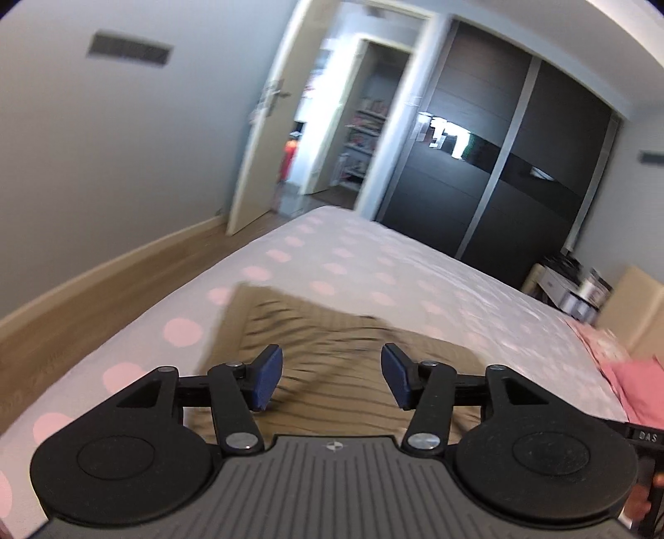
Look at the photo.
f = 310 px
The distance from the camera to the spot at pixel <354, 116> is 3.8 m.
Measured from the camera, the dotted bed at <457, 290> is 1.2 m away.
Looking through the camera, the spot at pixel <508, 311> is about 1.2 m away.
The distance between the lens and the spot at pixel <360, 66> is 3.1 m.
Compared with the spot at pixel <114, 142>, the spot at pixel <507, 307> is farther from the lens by 0.4 m.
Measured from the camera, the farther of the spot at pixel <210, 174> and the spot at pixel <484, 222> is the spot at pixel <484, 222>.
